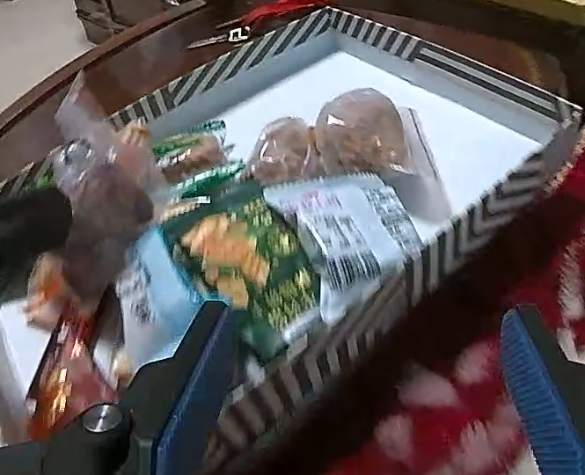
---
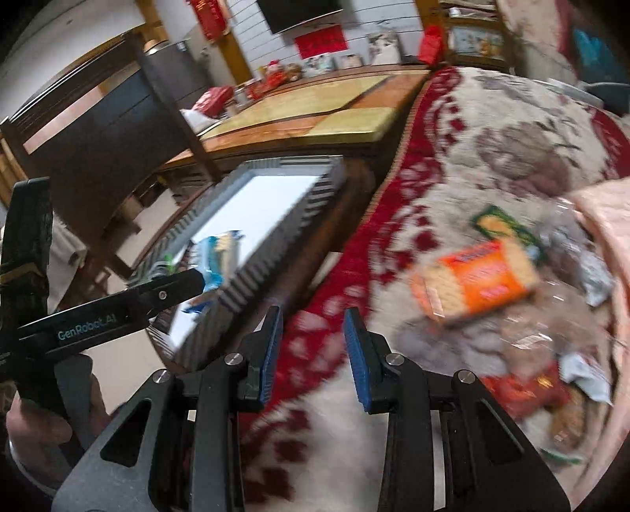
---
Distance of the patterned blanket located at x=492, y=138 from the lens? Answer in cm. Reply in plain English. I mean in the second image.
Along the camera's viewing axis, the patterned blanket located at x=492, y=138 is 25.6 cm out.

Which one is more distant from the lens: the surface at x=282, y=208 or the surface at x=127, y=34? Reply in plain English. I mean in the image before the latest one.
Between the surface at x=282, y=208 and the surface at x=127, y=34, the one lying at greater depth is the surface at x=127, y=34.

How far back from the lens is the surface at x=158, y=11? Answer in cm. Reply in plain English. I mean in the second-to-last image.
The surface at x=158, y=11 sits 104.9 cm from the camera.

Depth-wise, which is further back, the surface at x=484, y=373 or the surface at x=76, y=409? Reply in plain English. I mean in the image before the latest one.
Of the surface at x=484, y=373 and the surface at x=76, y=409, the one farther from the camera is the surface at x=484, y=373.

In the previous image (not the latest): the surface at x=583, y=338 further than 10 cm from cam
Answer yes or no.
yes

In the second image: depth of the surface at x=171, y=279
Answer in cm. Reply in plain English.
The photo places the surface at x=171, y=279 at a depth of 12.1 cm.

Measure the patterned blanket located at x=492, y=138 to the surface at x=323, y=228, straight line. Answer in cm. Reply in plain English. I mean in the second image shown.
Straight-line distance, the patterned blanket located at x=492, y=138 to the surface at x=323, y=228: 29.7 cm.

